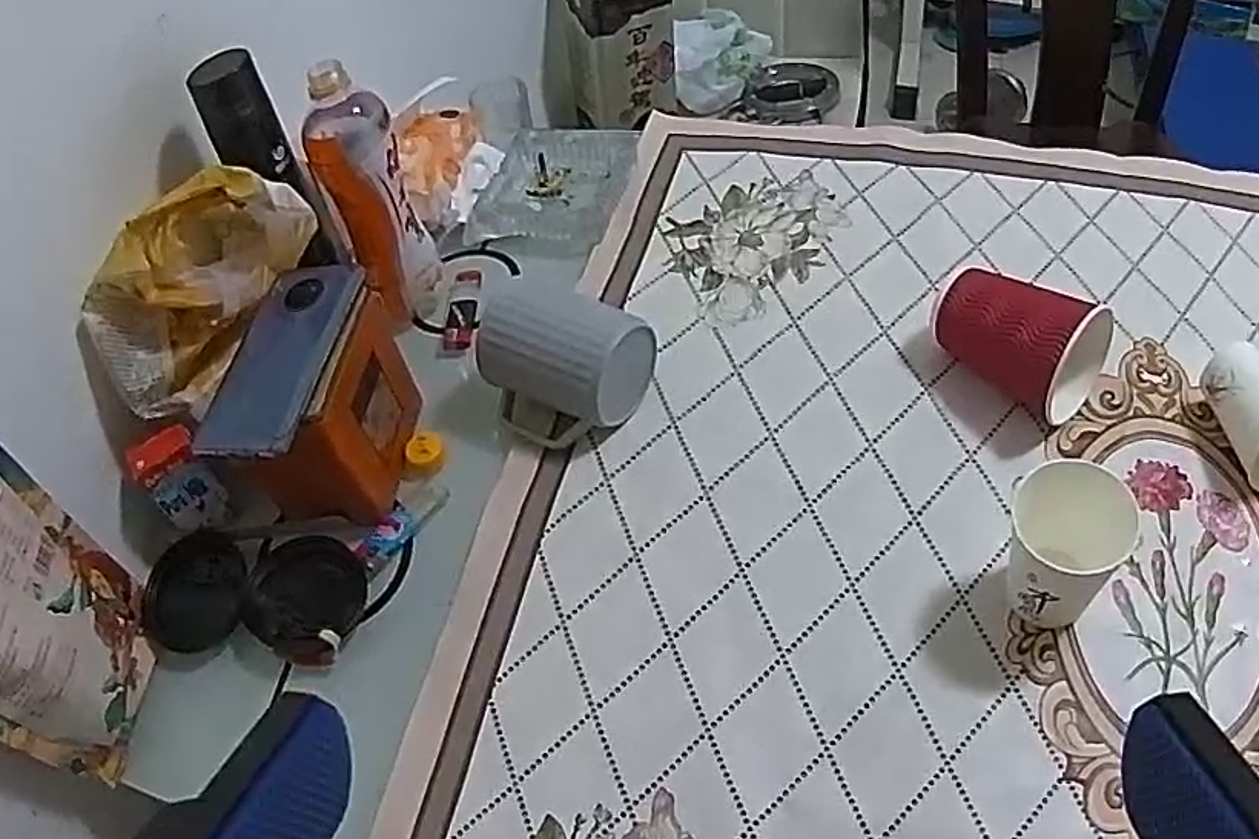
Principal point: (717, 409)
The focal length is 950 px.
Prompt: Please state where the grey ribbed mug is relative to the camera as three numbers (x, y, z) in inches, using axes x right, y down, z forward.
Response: (-4.0, -1.6, 24.2)

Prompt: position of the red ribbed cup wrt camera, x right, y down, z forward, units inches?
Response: (7.9, -2.1, 23.6)

